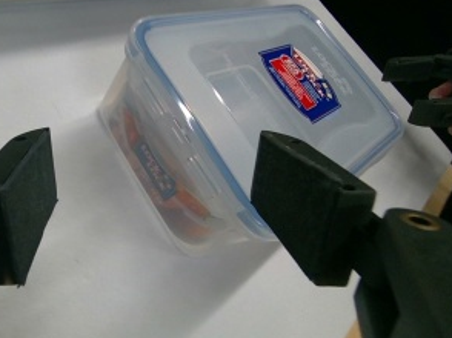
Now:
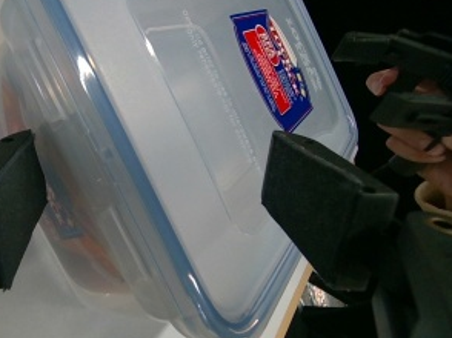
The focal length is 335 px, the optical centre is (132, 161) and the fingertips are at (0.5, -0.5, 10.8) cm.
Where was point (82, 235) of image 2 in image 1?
[177, 191]
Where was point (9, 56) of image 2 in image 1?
[129, 90]
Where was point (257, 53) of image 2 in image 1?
[282, 72]
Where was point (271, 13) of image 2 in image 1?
[295, 45]
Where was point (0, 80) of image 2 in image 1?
[122, 109]
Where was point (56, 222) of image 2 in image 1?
[160, 189]
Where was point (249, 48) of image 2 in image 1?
[275, 70]
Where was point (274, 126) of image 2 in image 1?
[300, 118]
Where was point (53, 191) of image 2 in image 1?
[157, 167]
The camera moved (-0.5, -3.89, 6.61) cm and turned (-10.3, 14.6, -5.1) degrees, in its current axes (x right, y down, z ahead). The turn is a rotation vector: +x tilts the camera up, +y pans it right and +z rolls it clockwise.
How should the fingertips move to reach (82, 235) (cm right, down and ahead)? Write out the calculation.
Same point in image 1: (177, 191)
Lens distortion: small
Corrected for the turn = (177, 191) rotated by (10.3, -14.6, 5.1) degrees = (91, 130)
Shift in y = 130 - 235 = -105 px
Pixels from centre = 130 - 161 = -31 px
Depth = (focal length × move down - pixels from centre × move ahead) / shift = (335 × (-3.89) - (-31) × 6.61) / (-105) = (-1303.15 - (-204.91)) / (-105) = -1098.24 / (-105) = 10.5 cm
Right of the camera = (x - centre x) × depth / focal length = (82 - 132) × 10.5 / 335 = -1.6 cm
Down from the camera = (y - centre y) × depth / focal length = (235 - 161) × 10.5 / 335 = 2.3 cm
Offset = (right, down, depth) - fingertips = (-1.6, 2.3, 10.5) - (0.5, -0.5, 10.8) = (-2.1, 2.8, -0.3) cm
Between the fingers? no
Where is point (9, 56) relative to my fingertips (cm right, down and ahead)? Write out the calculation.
Same point in image 1: (129, 90)
Lens distortion: small
Corrected for the turn = (129, 90) rotated by (10.3, -14.6, 5.1) degrees = (49, 16)
Shift in x = 49 - 9 = 40 px
Pixels from centre = 49 - 132 = -83 px
Depth = (focal length × move right - pixels from centre × move ahead) / shift = (335 × (-0.5) - (-83) × 6.61) / 40 = (-167.5 - (-548.63)) / 40 = 381.13 / 40 = 9.5 cm
Right of the camera = (x - centre x) × depth / focal length = (9 - 132) × 9.5 / 335 = -3.5 cm
Down from the camera = (y - centre y) × depth / focal length = (56 - 161) × 9.5 / 335 = -3.0 cm
Offset = (right, down, depth) - fingertips = (-3.5, -3.0, 9.5) - (0.5, -0.5, 10.8) = (-4.0, -2.5, -1.3) cm
Between the fingers? no
